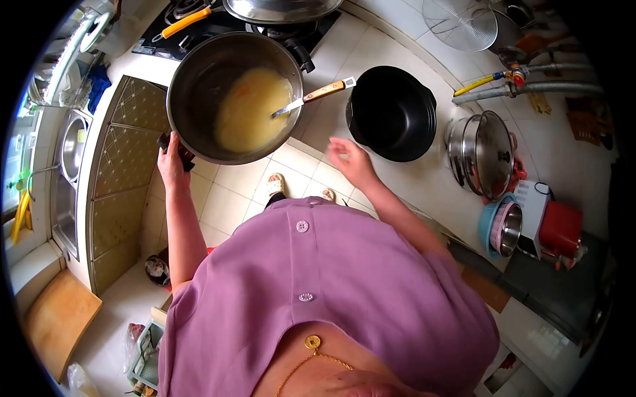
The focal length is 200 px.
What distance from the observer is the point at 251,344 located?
0.149 metres

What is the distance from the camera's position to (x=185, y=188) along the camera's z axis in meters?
0.336

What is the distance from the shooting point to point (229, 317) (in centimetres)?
17.3

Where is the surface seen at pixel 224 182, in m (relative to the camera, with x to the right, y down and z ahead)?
(-0.570, -0.174, 1.196)

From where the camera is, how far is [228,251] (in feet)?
0.753

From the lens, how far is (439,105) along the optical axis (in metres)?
0.613

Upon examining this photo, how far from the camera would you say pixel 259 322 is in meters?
0.171

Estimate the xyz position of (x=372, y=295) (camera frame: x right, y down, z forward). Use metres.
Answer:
(0.061, 0.089, 0.194)

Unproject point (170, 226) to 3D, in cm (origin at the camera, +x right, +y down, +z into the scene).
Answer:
(-28.2, 3.2, 32.4)

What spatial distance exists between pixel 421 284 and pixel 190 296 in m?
0.274

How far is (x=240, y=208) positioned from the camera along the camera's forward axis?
1274mm

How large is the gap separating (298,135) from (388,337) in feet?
1.701

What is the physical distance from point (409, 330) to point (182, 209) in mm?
400

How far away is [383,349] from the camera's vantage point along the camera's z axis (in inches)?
5.64

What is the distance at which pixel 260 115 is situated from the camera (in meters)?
0.489

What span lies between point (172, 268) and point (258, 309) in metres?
0.269

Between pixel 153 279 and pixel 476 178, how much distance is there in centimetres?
179.8
